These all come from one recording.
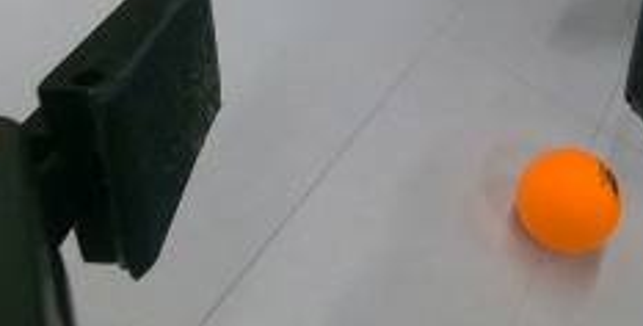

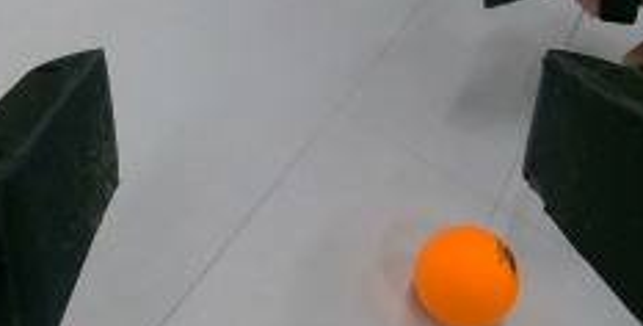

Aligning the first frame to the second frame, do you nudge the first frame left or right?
left

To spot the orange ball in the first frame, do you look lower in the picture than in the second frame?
no

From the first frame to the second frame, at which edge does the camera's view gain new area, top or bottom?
top

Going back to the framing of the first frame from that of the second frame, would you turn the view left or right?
left

